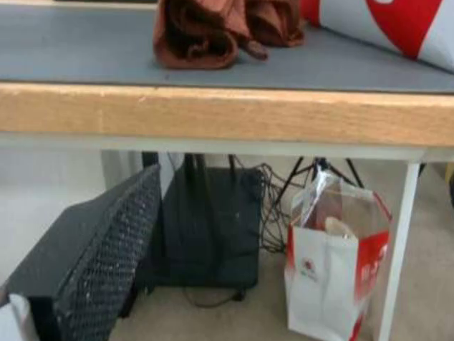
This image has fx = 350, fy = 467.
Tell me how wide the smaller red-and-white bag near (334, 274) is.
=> I'd say 28.7 centimeters.
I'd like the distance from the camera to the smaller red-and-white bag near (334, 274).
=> The smaller red-and-white bag near (334, 274) sits about 100.7 centimeters away.
